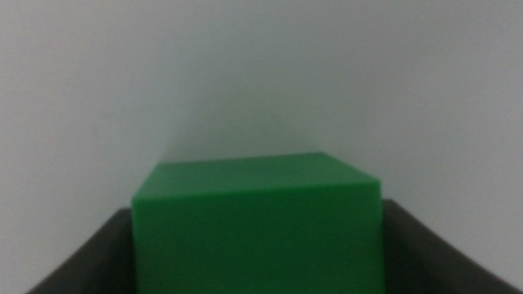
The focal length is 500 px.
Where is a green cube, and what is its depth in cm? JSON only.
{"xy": [258, 238], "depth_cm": 10.3}
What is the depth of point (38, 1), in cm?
15.5
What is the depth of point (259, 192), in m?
0.104
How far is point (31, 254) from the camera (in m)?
0.154
